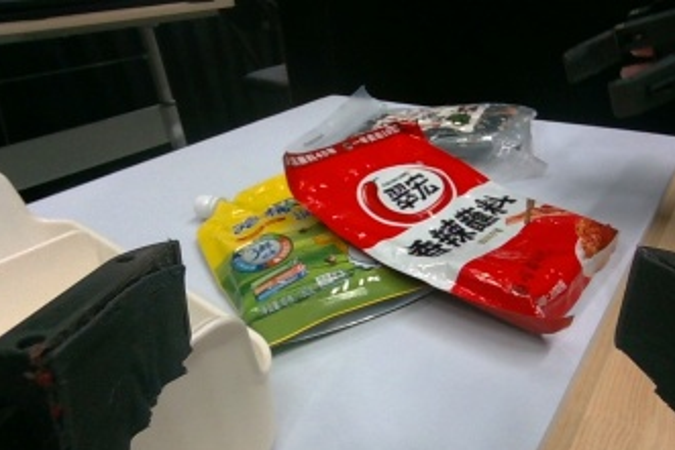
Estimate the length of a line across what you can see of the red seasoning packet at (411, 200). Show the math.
Actual size ≈ 20.7 cm
Endpoints: (316, 151), (582, 289)
Size in pixels = √((582 - 316)² + (289 - 151)²) = 300 px
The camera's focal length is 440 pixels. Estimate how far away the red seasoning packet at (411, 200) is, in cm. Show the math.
Depth = focal length × actual size / size in pixels = 440 × 20.7 / 300 = 30.4 cm
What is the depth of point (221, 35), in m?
2.09
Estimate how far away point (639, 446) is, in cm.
20.4
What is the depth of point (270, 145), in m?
0.54
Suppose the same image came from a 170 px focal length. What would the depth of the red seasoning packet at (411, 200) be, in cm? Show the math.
Depth = focal length × actual size / size in pixels = 170 × 20.7 / 300 = 11.7 cm
